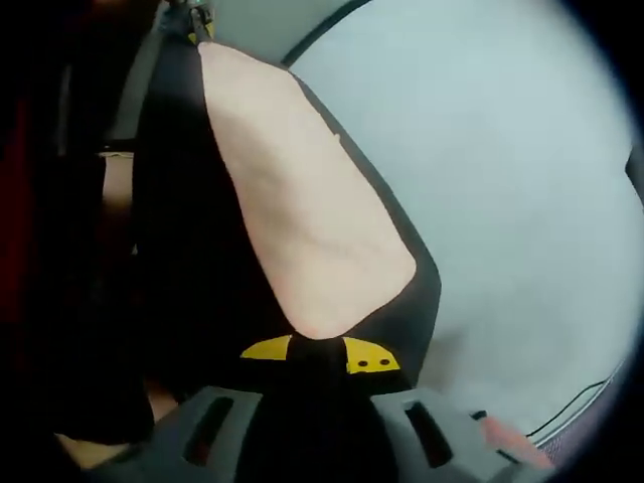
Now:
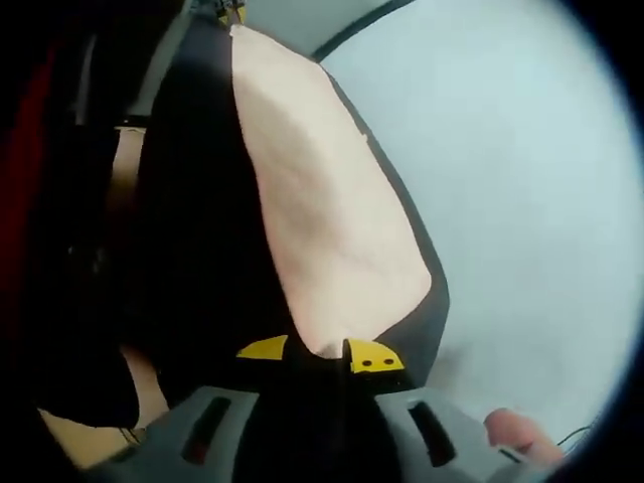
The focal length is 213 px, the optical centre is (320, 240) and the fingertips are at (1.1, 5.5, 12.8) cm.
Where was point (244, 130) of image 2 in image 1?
[219, 146]
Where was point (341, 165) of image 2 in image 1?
[313, 166]
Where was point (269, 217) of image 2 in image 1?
[251, 225]
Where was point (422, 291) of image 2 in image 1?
[407, 274]
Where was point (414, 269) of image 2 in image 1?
[395, 253]
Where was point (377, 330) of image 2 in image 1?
[361, 314]
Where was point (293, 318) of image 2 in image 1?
[284, 313]
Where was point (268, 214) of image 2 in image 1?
[249, 222]
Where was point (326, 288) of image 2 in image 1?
[311, 281]
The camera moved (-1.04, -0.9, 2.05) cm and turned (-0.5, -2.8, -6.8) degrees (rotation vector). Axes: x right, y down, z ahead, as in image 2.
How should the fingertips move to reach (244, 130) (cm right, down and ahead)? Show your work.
Same point in image 1: (219, 146)
Lens distortion: too large to triangulate
Estimated depth ~ 16.1 cm
Right of the camera ~ -6.7 cm
Down from the camera ~ -9.8 cm
Offset = (right, down, depth) - fingertips = (-6.7, -9.8, 16.1) - (1.1, 5.5, 12.8) = (-7.8, -15.3, 3.3) cm
Between the fingers? no
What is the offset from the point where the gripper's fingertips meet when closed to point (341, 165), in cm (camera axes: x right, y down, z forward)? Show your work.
Same point in image 1: (313, 166)
Lens distortion: small
Corrected for the turn = (313, 166) rotated by (0.5, 2.8, 6.8) degrees = (332, 164)
Disparity in x = 332 - 341 = -9 px, too small to triangulate
Estimated depth ~ 27.8 cm
Right of the camera ~ 2.9 cm
Down from the camera ~ -10.3 cm
Offset = (right, down, depth) - fingertips = (2.9, -10.3, 27.8) - (1.1, 5.5, 12.8) = (1.8, -15.8, 15.0) cm
Between the fingers? no
